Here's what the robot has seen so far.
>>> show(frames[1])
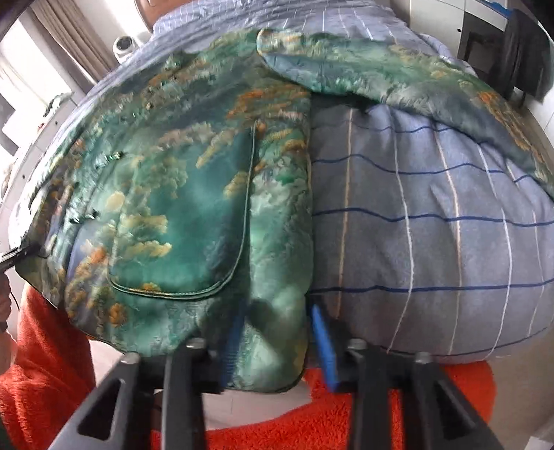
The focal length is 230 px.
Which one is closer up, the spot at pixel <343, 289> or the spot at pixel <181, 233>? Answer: The spot at pixel <343, 289> is the nearer one.
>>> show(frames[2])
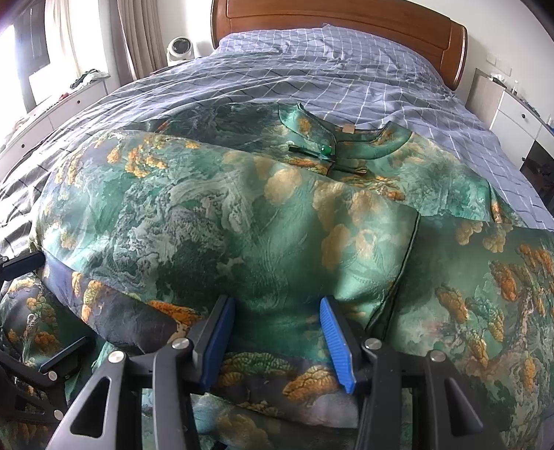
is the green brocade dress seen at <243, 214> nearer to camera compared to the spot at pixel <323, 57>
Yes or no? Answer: Yes
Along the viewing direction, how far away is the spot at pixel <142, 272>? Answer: Its depth is about 10.7 centimetres.
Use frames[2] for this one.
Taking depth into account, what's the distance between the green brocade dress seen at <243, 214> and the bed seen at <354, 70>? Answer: They're about 97.0 centimetres apart.
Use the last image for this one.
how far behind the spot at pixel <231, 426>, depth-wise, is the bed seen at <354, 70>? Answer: Around 68.8 centimetres deeper.
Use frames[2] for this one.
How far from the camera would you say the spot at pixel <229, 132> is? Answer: It's 20.8 centimetres away.
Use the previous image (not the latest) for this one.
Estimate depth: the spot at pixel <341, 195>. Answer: 15.1 centimetres, roughly.
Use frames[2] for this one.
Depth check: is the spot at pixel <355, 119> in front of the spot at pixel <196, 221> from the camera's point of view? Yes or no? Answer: No
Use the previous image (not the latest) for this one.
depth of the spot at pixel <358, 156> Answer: It's about 16.8 centimetres away.
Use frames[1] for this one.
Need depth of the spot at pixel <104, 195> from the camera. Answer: Estimated at 21.0 centimetres.
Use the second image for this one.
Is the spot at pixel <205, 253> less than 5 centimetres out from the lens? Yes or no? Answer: No
